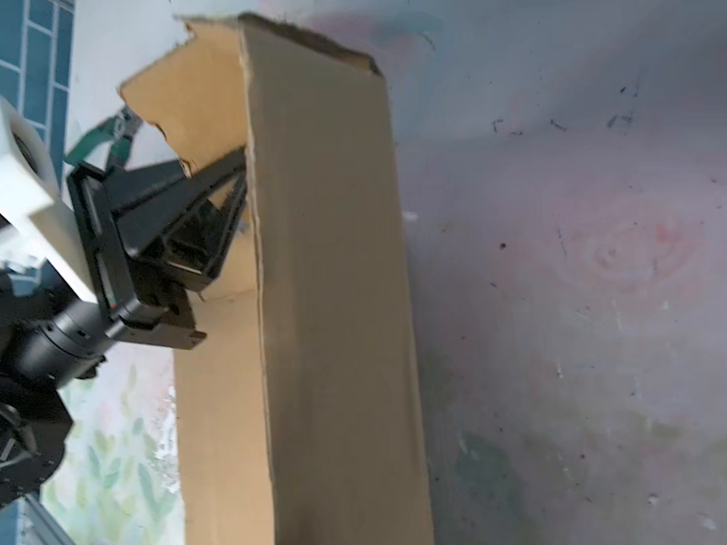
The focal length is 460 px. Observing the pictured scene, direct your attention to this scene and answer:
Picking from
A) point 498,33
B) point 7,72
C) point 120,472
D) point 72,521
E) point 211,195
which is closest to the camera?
point 211,195

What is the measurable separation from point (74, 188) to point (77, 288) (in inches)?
2.39

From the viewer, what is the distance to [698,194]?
24.5cm

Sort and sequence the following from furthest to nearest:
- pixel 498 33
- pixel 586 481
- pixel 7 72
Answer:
pixel 7 72 → pixel 498 33 → pixel 586 481

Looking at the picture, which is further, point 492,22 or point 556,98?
point 492,22

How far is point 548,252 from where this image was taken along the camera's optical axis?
0.890 feet

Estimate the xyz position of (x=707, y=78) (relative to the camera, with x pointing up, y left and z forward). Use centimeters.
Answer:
(7.5, -14.2, 25.0)

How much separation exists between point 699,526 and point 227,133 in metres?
0.260

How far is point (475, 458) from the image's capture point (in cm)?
27.4

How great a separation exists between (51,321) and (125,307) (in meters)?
0.071

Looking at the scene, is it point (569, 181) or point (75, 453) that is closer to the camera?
point (569, 181)

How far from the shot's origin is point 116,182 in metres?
0.220

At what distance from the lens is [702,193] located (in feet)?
0.801

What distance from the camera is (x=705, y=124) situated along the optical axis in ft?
0.813

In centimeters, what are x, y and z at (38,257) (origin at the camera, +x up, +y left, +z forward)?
(0.8, 15.7, 19.7)

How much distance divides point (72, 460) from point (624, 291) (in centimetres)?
63.1

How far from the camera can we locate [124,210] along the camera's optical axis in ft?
0.713

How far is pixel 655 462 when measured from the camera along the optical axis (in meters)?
0.236

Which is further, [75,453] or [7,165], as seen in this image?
[75,453]

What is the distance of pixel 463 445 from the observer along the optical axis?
0.278 m

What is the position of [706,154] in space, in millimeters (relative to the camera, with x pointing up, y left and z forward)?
(45, -142, 246)

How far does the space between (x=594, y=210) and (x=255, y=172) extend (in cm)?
21.2

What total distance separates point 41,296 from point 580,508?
30.6 centimetres
